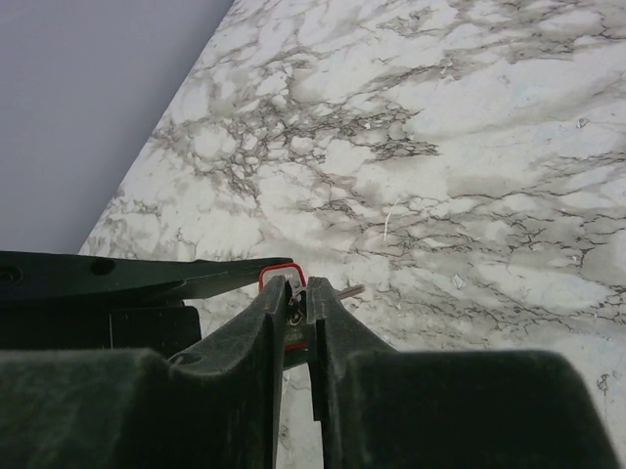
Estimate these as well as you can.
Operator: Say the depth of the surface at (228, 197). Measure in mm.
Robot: 472 mm
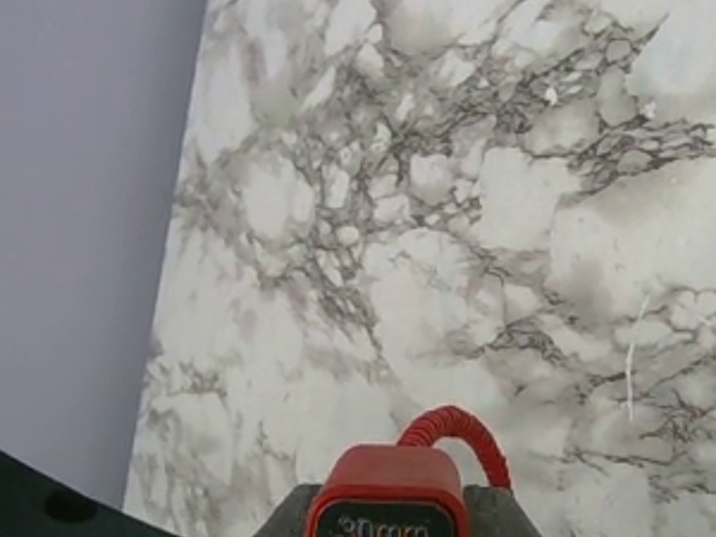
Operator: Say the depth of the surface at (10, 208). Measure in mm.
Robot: 748 mm
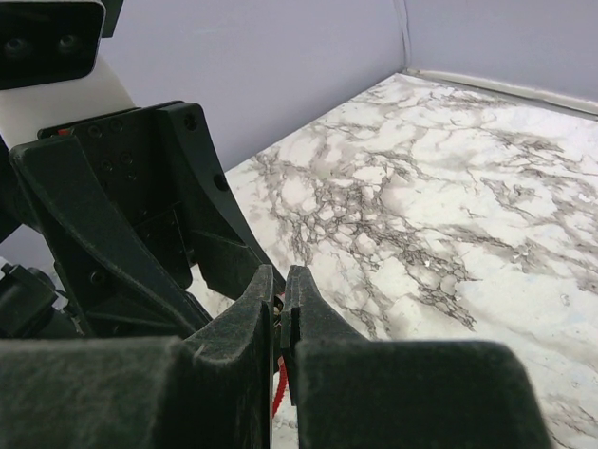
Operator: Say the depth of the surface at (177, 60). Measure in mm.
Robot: 656 mm
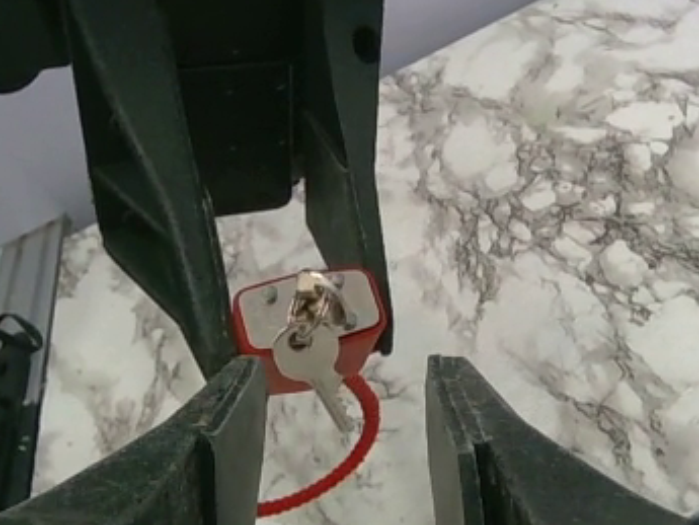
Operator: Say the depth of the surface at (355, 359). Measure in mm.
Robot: 186 mm
